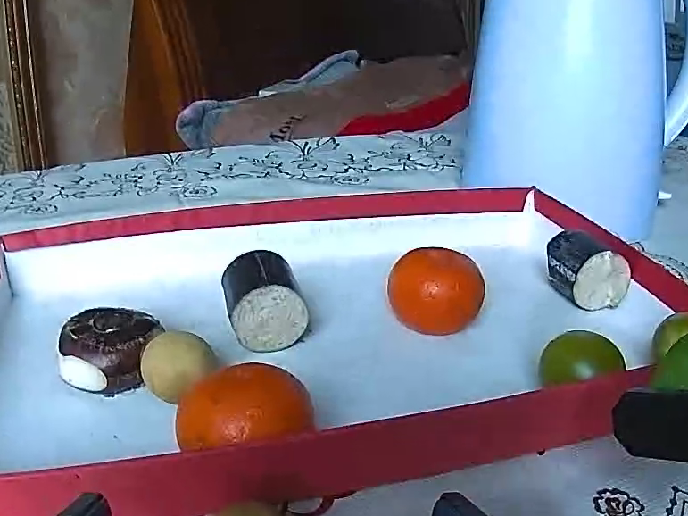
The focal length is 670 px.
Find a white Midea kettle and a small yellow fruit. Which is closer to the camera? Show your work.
White Midea kettle: pixel (583, 63), depth ≈ 36.6 cm
Small yellow fruit: pixel (177, 364), depth ≈ 24.3 cm
Comparison: 24.3 < 36.6
Answer: small yellow fruit
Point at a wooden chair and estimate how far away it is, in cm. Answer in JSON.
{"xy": [279, 19], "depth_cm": 138.8}
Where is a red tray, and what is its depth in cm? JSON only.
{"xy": [244, 470], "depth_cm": 19.1}
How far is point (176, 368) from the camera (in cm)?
24.2
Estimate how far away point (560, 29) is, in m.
0.362
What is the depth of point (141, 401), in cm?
25.8
